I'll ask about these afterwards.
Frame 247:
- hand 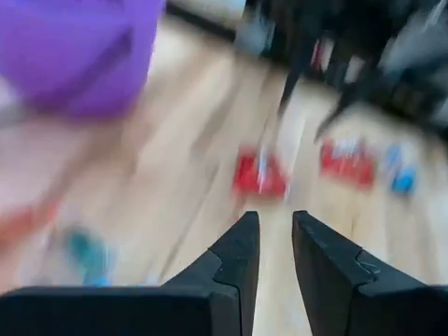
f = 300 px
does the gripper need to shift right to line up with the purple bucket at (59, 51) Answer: No.
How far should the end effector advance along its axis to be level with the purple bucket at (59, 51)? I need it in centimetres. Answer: The purple bucket at (59, 51) lies ahead of the gripper tips, along the gripper axis, by 18.0 cm.
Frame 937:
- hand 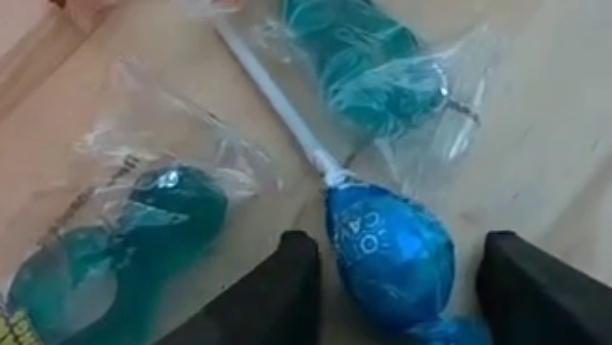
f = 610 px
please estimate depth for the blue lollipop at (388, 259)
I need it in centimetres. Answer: The blue lollipop at (388, 259) sits 9.5 cm from the camera.
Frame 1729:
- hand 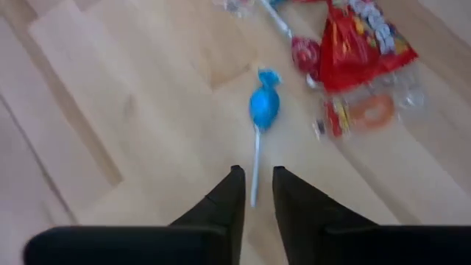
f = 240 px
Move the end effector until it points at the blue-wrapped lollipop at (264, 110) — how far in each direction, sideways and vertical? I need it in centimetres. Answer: The horizontal and vertical correction to target the blue-wrapped lollipop at (264, 110) is 0.8 cm to the right and 1.7 cm up.
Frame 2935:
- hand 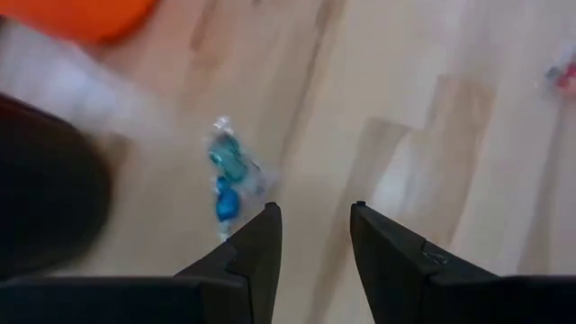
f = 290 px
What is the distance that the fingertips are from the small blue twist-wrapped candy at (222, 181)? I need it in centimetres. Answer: Measured from the fingertips, the small blue twist-wrapped candy at (222, 181) is 14.8 cm away.
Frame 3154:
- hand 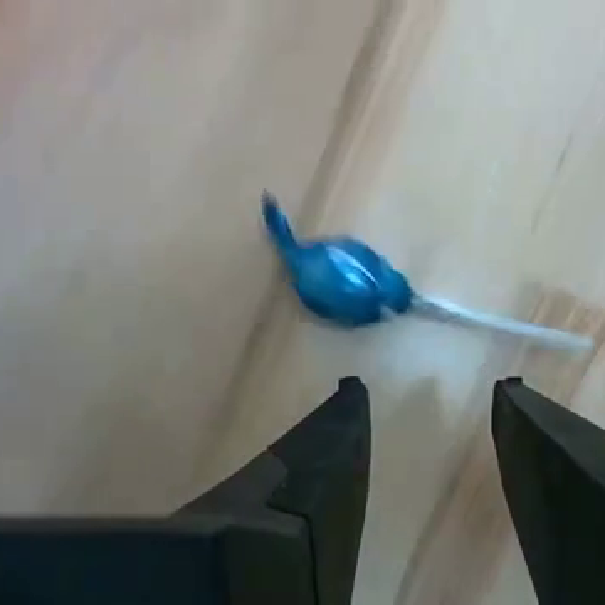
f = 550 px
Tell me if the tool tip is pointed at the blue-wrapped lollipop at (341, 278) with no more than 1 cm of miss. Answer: No.
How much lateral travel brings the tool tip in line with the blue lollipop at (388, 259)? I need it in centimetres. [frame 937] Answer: The lateral move that lines the hand up with the blue lollipop at (388, 259) is 0.4 cm to the left.
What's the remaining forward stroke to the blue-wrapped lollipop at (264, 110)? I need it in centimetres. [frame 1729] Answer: Along the tool axis, the blue-wrapped lollipop at (264, 110) sits beyond the tool tip by 5.9 cm.
